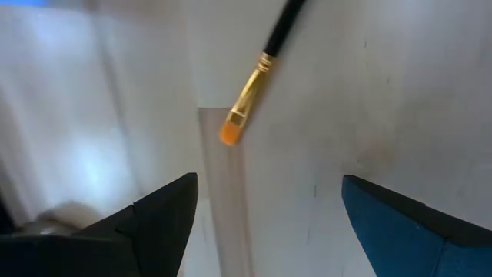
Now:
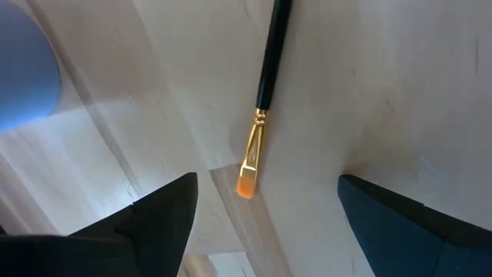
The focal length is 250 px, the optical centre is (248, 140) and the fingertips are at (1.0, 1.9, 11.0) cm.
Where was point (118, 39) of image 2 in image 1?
out of view
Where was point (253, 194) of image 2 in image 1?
[235, 142]
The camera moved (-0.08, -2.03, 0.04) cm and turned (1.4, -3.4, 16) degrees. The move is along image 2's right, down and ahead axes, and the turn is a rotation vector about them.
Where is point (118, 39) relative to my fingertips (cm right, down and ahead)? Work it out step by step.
Same point in image 1: out of view, so can't triangulate
Depth by eye ≈ 9.9 cm
Right of the camera = (x - centre x) · depth / focal length = (118 - 248) · 9.9 / 250 = -5.1 cm
Down from the camera = (y - centre y) · depth / focal length = (39 - 140) · 9.9 / 250 = -4.0 cm
Offset = (right, down, depth) - fingertips = (-5.1, -4.0, 9.9) - (1.0, 1.9, 11.0) = (-6.1, -5.9, -1.1) cm
Would the fingertips close on that exact spot? no
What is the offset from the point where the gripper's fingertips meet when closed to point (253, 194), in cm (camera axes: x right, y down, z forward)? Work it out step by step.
Same point in image 1: (235, 142)
Lens distortion: small
Without the rotation = (235, 142) rotated by (-1.4, 3.4, -16) degrees = (252, 149)
Disparity in y = 149 - 194 = -45 px
Pixels from centre = 149 - 140 = 9 px
Depth = (focal length · move down - pixels from centre · move ahead) / disparity = (250 · (-2.03) - 9 · 0.04) / (-45) = (-507.5 - 0.36) / (-45) = -507.86 / (-45) = 11.3 cm
Right of the camera = (x - centre x) · depth / focal length = (253 - 248) · 11.3 / 250 = 0.2 cm
Down from the camera = (y - centre y) · depth / focal length = (194 - 140) · 11.3 / 250 = 2.4 cm
Offset = (right, down, depth) - fingertips = (0.2, 2.4, 11.3) - (1.0, 1.9, 11.0) = (-0.8, 0.5, 0.3) cm
Would the fingertips close on that exact spot? yes
